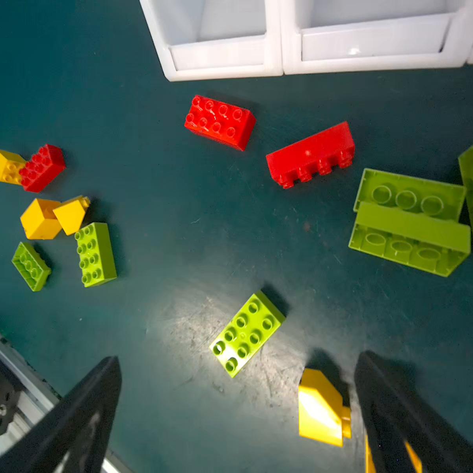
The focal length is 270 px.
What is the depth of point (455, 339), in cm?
18.5
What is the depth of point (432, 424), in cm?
6.4
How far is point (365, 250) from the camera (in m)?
0.20
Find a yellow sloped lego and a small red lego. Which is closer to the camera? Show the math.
Yellow sloped lego: pixel (40, 224), depth ≈ 32.6 cm
Small red lego: pixel (222, 122), depth ≈ 25.1 cm
Comparison: 25.1 < 32.6
Closer: small red lego
